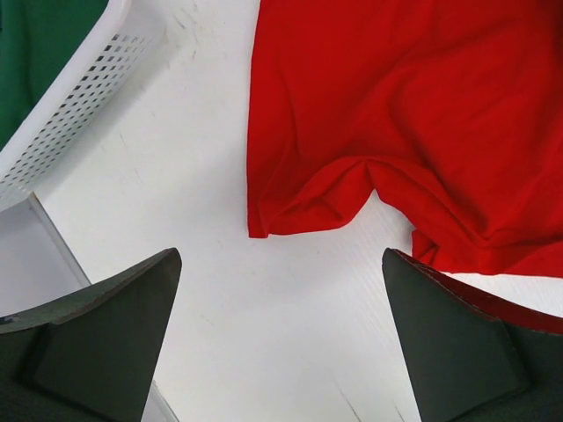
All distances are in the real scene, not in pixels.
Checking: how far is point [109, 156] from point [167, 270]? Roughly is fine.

That's roughly 28 centimeters.

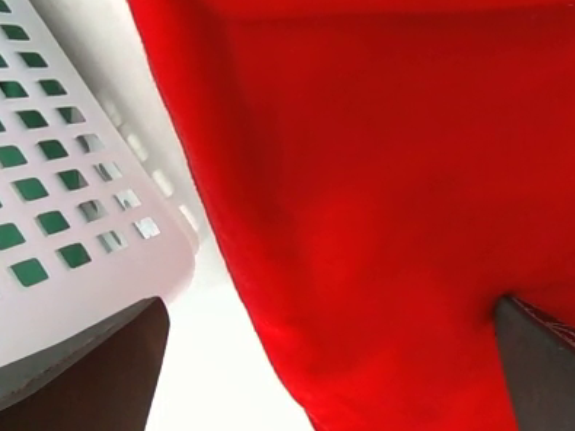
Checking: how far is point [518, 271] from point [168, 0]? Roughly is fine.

That's roughly 11 centimeters.

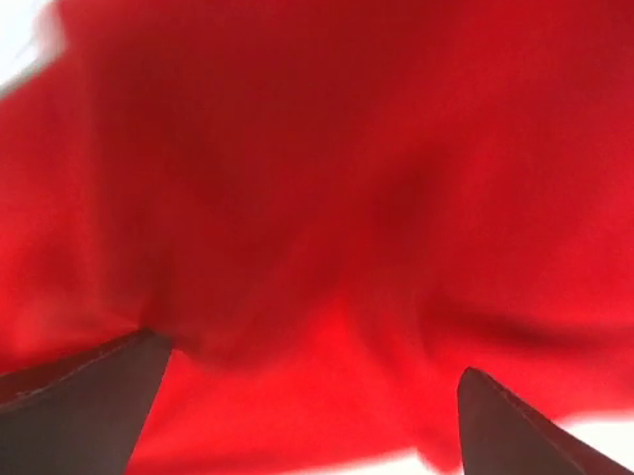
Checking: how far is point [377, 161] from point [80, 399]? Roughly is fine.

That's roughly 9 centimeters.

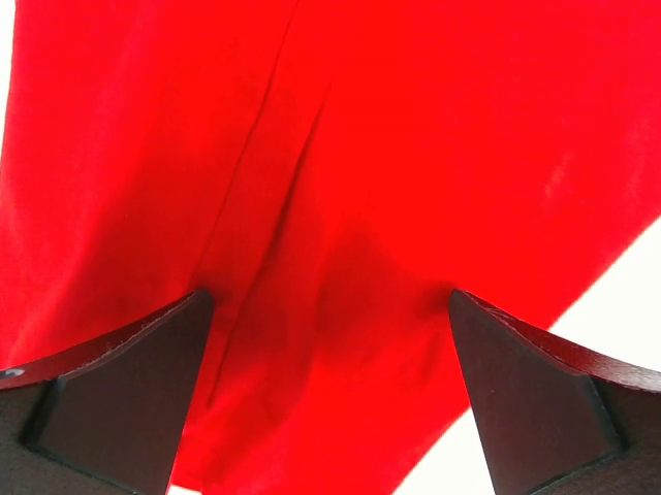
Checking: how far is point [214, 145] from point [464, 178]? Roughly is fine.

That's roughly 8 centimeters.

